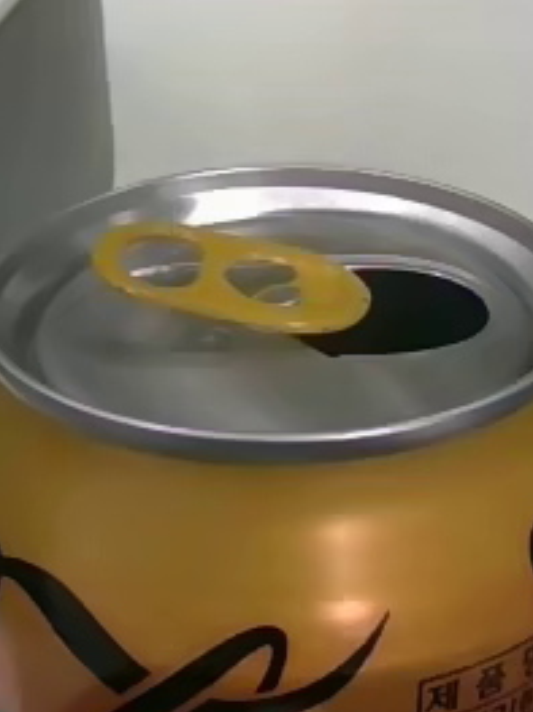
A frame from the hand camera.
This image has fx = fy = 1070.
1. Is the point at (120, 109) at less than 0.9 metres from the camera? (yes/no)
Yes.
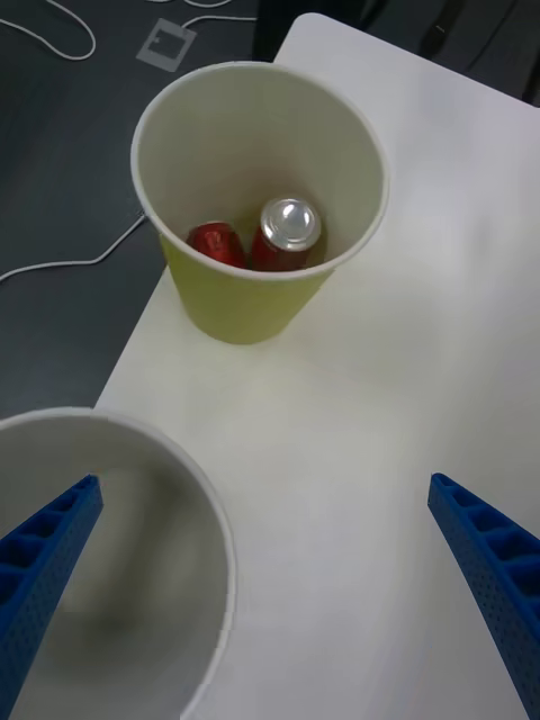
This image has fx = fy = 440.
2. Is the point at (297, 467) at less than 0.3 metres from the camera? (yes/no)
No.
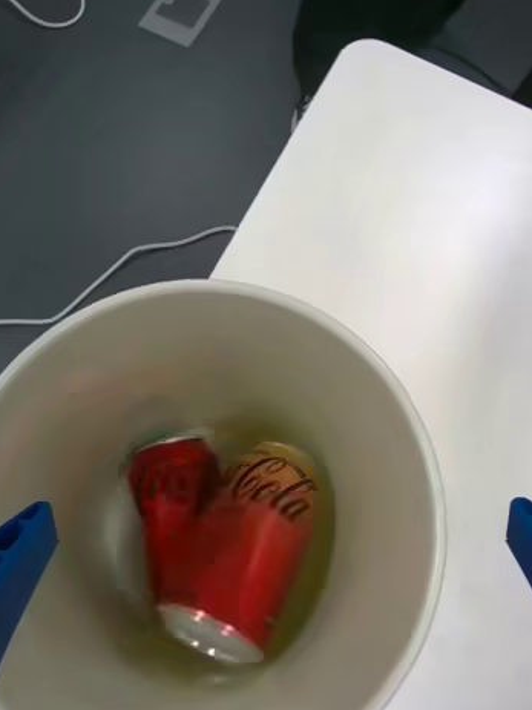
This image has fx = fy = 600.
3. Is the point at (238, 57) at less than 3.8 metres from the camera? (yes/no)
Yes.
